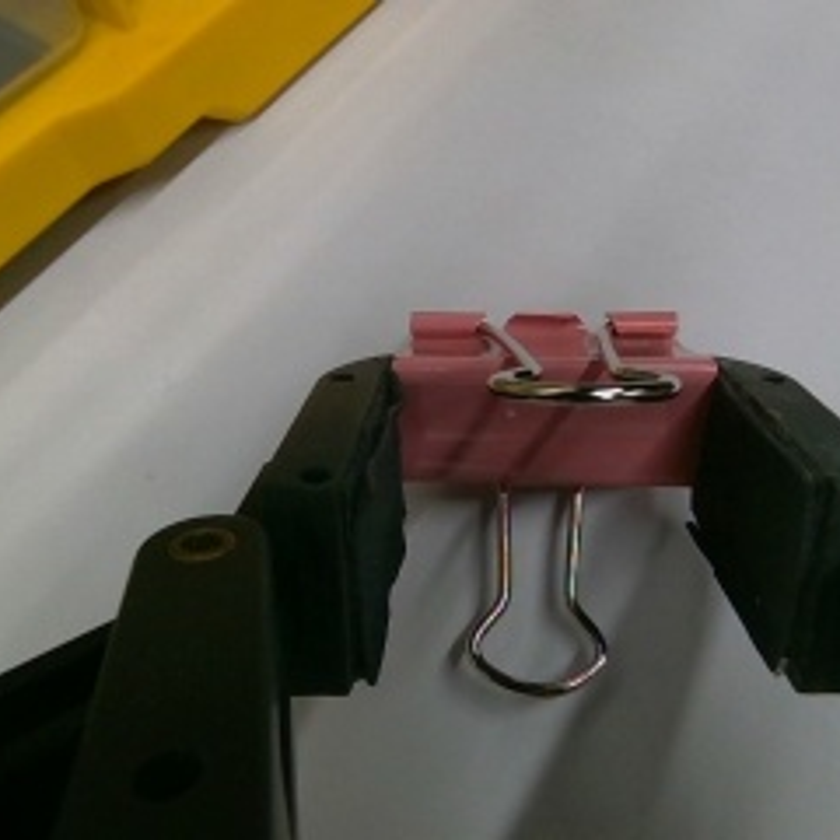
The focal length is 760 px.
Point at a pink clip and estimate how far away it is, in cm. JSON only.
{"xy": [544, 404], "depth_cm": 9.2}
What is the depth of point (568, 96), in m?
0.158
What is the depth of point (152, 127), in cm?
13.7
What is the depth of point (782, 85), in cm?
15.8
